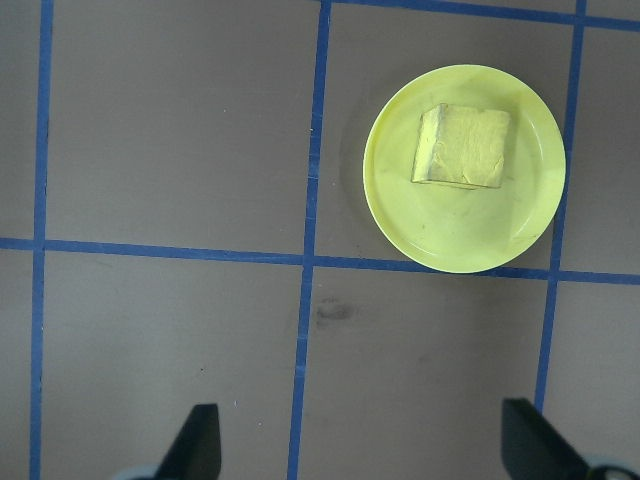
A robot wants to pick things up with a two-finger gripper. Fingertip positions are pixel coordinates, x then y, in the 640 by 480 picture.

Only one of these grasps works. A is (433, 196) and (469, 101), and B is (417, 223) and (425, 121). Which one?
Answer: A

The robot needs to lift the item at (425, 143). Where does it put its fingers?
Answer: [[408, 132], [505, 161]]

